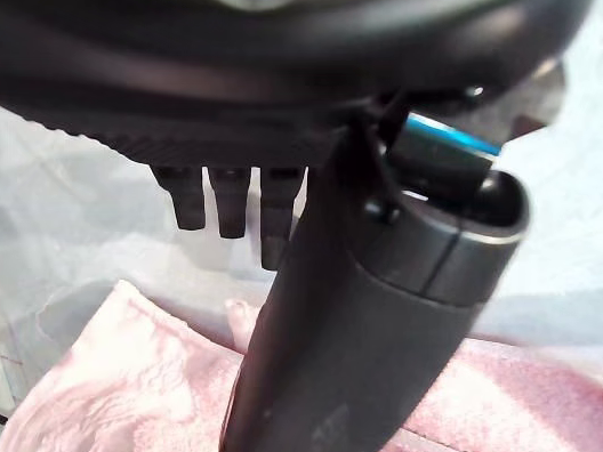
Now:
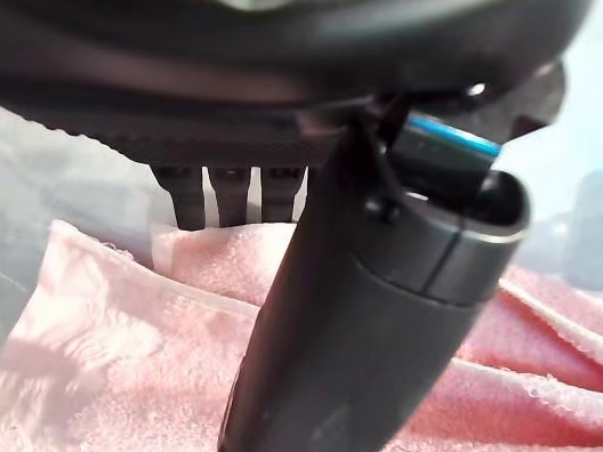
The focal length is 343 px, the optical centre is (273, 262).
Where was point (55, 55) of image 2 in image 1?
on the gripper
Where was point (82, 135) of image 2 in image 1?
on the gripper
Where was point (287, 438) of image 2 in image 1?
on the gripper
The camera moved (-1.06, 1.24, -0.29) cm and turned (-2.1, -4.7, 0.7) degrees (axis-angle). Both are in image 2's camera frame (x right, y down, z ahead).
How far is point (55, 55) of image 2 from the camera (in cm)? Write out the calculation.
Match in image 1: it moves with the camera, so can't triangulate
Depth by eye ≈ 4.2 cm
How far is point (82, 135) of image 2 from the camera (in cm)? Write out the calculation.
Match in image 1: it moves with the camera, so can't triangulate
Depth by eye ≈ 4.7 cm
